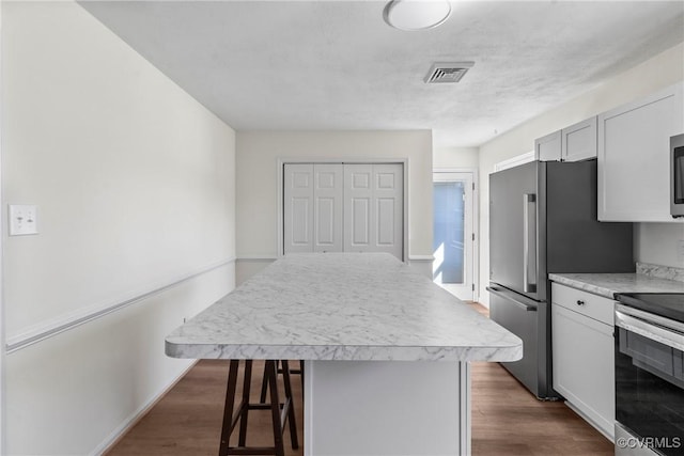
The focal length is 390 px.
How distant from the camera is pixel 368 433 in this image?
3.76 ft

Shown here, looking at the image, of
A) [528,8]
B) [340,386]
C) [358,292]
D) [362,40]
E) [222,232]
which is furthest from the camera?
[222,232]

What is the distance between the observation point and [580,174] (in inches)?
110

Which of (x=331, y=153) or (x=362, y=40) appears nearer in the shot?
(x=362, y=40)

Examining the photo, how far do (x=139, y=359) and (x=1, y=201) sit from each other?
4.84 ft

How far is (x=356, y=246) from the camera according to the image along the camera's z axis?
490 cm

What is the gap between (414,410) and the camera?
115 centimetres

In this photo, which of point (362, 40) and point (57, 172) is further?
point (362, 40)

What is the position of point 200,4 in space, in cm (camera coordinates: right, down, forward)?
(-70, -111, 196)

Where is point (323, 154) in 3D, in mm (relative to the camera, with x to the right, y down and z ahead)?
(-230, -908, 4840)

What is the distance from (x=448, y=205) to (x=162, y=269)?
14.3 feet

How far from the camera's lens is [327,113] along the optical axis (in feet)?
13.2

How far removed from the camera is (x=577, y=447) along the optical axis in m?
2.27

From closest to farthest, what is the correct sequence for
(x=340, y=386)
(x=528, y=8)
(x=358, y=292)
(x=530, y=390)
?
(x=340, y=386) < (x=358, y=292) < (x=528, y=8) < (x=530, y=390)

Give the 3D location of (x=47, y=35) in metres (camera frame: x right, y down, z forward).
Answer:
(-1.32, -0.86, 1.76)

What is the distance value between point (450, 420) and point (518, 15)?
200 cm

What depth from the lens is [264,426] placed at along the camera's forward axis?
247cm

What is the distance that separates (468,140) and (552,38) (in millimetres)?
3079

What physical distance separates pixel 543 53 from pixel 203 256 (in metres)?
3.22

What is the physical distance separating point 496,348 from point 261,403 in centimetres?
179

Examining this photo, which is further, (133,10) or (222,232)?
(222,232)

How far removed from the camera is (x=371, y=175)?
4.88 meters

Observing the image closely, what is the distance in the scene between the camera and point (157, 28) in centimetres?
220
